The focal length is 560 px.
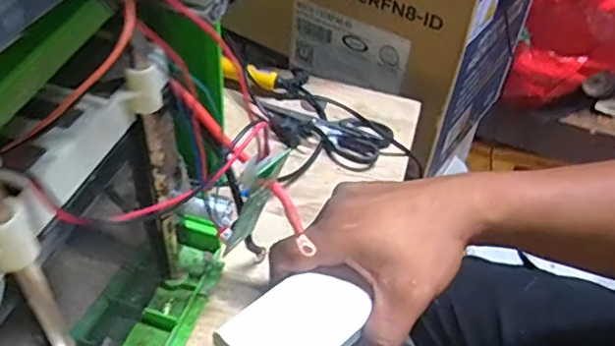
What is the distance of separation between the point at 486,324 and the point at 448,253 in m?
0.313

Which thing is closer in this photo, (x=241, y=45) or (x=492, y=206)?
(x=492, y=206)

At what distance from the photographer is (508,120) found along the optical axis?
116.3 cm

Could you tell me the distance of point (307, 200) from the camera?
47.9 centimetres

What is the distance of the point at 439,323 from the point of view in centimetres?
68.7

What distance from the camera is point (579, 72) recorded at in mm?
1049

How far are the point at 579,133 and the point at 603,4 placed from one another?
29.1 cm

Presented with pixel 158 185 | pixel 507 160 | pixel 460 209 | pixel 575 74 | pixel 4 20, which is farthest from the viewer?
pixel 507 160

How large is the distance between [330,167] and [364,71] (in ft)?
0.589

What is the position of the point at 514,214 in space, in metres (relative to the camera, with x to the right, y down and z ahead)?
(0.137, 0.028, 0.375)

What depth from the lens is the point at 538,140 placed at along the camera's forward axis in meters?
1.180

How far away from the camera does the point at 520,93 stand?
111.8 centimetres

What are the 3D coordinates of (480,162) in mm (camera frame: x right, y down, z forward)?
(406, -24, 1321)

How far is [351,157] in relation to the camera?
0.516 meters

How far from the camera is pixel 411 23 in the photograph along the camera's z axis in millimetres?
576

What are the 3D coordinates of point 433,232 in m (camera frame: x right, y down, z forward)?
(0.081, 0.038, 0.363)

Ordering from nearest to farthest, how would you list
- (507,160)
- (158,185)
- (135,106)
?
(135,106), (158,185), (507,160)

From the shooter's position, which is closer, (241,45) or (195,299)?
(195,299)

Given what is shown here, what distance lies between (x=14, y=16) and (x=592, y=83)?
1.212 meters

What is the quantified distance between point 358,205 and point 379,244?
0.110ft

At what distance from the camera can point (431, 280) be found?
35.4 cm

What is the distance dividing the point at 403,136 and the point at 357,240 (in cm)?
21.6

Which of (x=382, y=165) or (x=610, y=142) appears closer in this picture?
(x=382, y=165)
